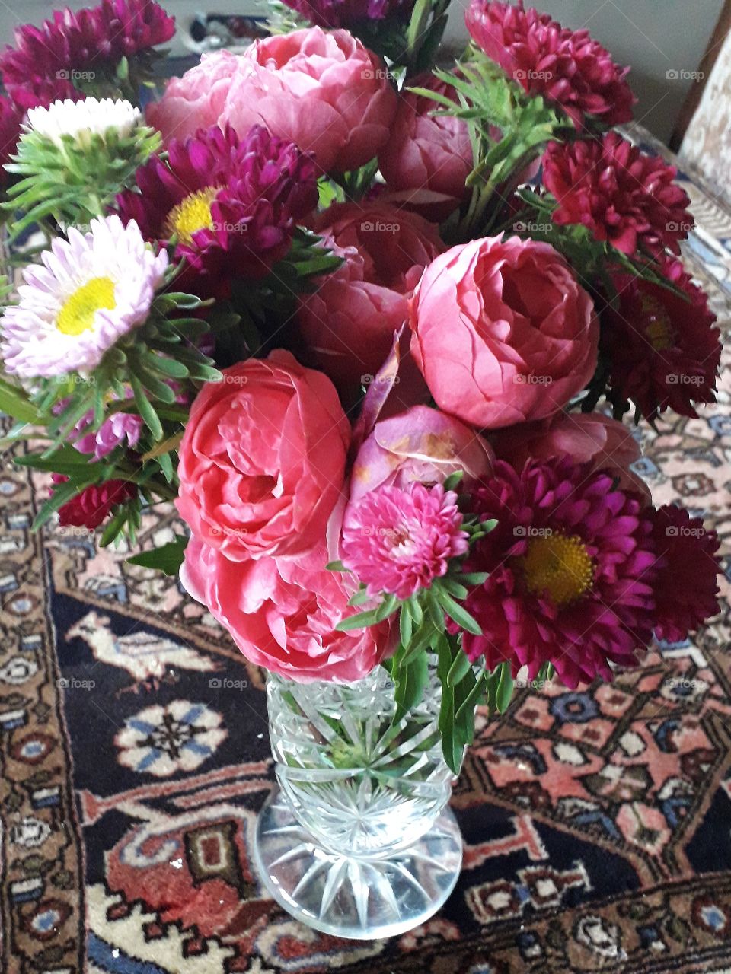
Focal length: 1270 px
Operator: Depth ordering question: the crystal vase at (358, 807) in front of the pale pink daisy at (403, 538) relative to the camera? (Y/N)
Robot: N.
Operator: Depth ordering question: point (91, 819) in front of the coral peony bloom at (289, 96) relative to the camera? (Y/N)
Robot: N.
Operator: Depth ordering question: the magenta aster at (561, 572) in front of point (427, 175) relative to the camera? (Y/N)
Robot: Y.
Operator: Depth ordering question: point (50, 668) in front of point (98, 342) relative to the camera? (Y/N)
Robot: N.
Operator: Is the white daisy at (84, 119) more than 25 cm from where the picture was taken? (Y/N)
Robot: Y.
